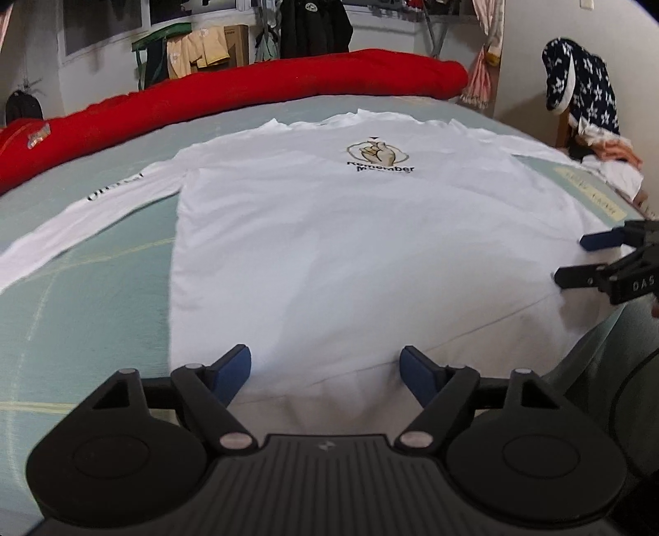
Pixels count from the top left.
The spot at x=397, y=39 is at a depth of 209.2 centimetres.
The real-world distance between the spot at x=569, y=283 and the white long-sleeved shirt @ x=350, y=248 is approximately 17.7 centimetres.
Along the camera's viewing axis, the white long-sleeved shirt @ x=350, y=248 is 21.4 centimetres out.
